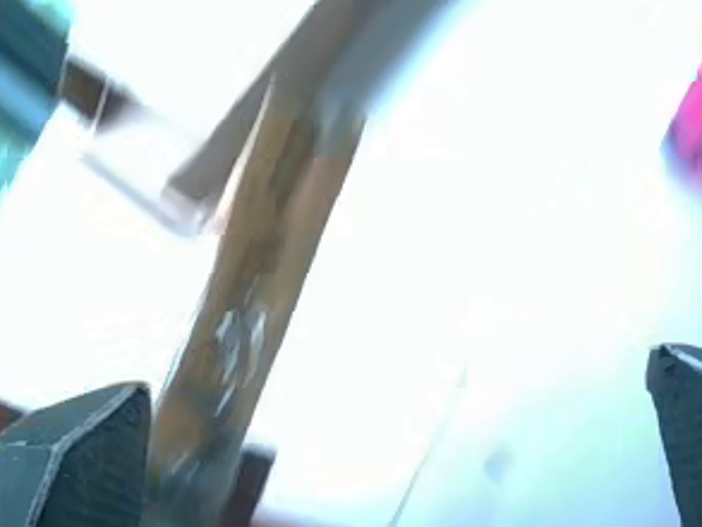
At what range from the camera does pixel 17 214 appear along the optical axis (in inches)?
27.23

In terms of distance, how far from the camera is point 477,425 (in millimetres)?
401

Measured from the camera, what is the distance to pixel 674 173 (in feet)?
1.405

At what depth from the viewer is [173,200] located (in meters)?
0.558

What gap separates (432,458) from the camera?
0.401 meters

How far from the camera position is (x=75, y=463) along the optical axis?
0.250 feet

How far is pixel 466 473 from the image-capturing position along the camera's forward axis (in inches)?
15.34

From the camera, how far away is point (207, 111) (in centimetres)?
55.7
